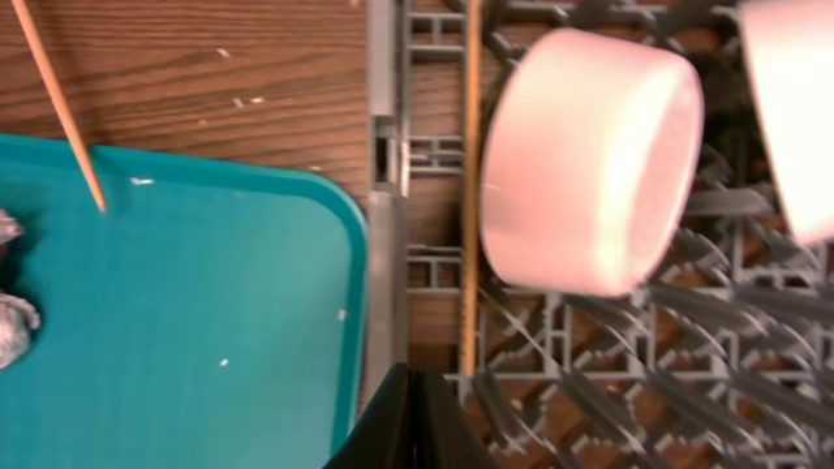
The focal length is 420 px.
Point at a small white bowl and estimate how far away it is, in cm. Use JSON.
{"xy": [592, 147], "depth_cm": 13.8}
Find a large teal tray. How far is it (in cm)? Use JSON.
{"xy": [186, 371], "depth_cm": 26.5}
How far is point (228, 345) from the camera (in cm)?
26.5
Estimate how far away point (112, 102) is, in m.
0.262
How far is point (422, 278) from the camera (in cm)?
25.8
